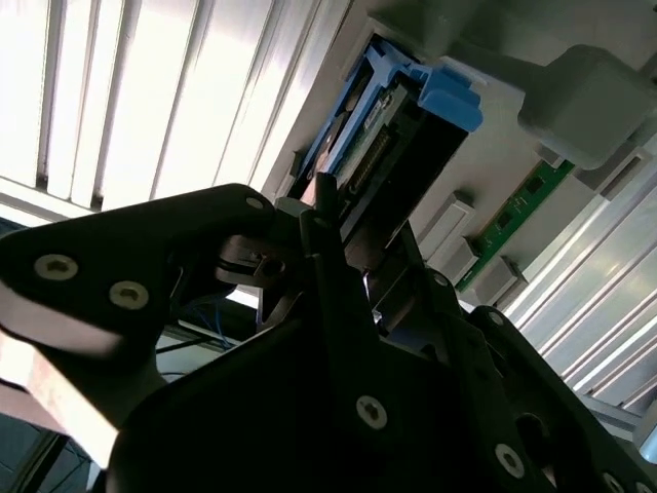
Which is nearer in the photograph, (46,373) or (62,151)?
(46,373)

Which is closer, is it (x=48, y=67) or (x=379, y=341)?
(x=379, y=341)

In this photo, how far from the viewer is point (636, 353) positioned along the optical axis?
0.363 meters

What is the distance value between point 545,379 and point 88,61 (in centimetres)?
29.3

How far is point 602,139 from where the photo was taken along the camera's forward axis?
0.120 meters

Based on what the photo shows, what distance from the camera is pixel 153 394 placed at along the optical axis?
64mm

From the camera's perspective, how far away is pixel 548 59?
23.4cm

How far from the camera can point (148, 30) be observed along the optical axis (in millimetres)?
240

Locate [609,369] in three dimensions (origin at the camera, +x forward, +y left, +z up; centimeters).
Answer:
(37.4, -26.2, -11.7)

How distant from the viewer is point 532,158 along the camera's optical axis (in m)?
0.264

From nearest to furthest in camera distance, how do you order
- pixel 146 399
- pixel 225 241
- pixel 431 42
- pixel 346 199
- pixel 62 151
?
pixel 146 399 < pixel 225 241 < pixel 346 199 < pixel 431 42 < pixel 62 151

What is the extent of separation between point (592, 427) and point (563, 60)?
9.8 centimetres

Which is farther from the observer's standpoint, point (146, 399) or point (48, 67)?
point (48, 67)

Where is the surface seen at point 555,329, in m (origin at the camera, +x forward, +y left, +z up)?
(0.352, -0.199, -0.074)

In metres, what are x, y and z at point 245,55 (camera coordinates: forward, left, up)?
(0.246, 0.050, 0.115)

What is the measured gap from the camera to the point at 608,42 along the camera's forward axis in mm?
229

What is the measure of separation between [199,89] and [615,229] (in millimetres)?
311

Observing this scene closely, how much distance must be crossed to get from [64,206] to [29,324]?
0.942 feet

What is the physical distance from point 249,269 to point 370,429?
6.2cm

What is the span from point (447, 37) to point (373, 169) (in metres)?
0.151

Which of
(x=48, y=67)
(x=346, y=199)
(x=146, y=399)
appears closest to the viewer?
(x=146, y=399)

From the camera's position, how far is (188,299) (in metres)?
0.104

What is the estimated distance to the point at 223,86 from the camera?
0.841ft
